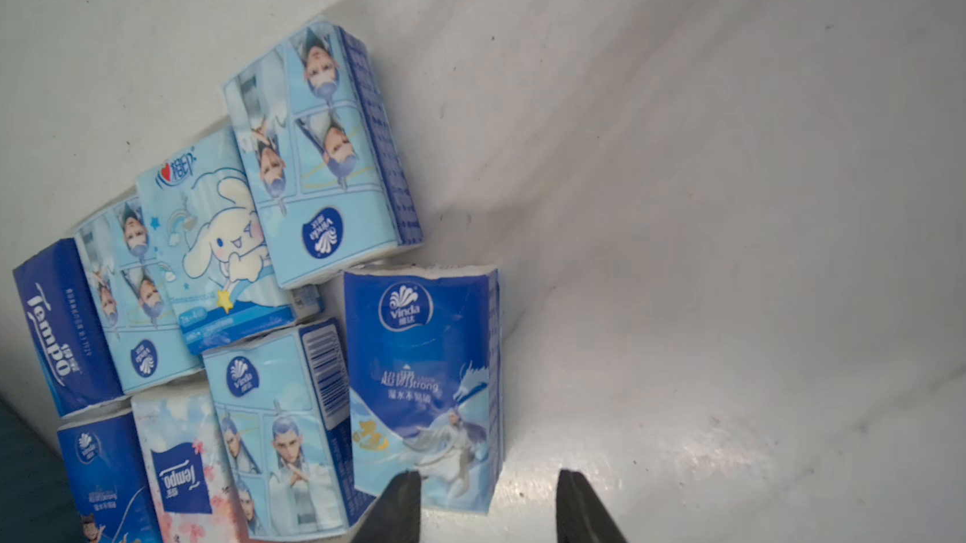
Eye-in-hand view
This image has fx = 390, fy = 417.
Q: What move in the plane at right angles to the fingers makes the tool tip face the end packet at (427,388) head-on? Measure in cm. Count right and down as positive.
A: [-1.8, -1.0]
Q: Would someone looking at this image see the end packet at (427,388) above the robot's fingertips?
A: yes
